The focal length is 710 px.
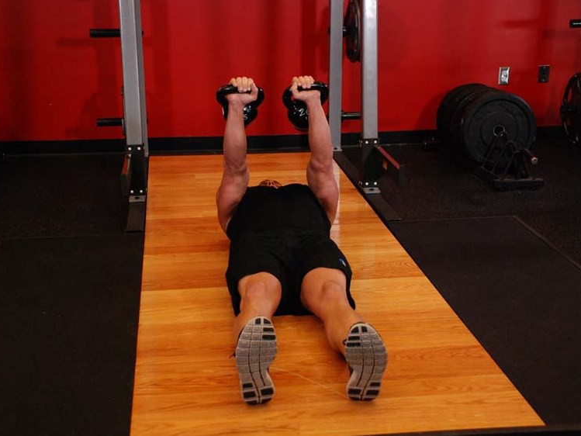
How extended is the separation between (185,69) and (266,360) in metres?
2.96

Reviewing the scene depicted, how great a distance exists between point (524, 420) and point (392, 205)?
1.86 m

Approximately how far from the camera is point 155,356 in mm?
2028

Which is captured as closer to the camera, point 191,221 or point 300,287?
point 300,287

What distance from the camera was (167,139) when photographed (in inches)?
176

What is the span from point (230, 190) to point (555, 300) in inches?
46.2

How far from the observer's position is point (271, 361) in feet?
5.62

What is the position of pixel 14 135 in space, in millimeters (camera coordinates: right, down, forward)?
(-1703, -509, 4353)

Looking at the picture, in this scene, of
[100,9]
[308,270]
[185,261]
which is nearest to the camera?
[308,270]

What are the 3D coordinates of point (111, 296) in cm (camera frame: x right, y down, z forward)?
(-62, 27, 245)

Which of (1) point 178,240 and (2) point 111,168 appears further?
(2) point 111,168

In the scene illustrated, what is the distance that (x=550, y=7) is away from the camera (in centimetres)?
450

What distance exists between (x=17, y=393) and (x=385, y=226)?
1.70 metres

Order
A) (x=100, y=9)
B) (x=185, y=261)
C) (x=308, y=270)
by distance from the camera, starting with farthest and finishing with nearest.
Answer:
(x=100, y=9) > (x=185, y=261) > (x=308, y=270)

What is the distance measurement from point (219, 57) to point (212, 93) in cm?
22

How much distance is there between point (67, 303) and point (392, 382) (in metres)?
1.16

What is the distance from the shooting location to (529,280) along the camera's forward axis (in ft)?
8.47

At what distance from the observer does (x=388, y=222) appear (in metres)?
3.16

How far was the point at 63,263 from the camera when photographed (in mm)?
2731

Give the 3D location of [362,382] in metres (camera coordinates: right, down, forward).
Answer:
(0.18, 0.40, 1.73)

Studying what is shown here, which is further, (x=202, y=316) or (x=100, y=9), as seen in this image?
(x=100, y=9)

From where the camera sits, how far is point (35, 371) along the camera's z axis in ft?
6.54

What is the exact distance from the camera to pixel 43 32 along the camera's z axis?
13.6 feet
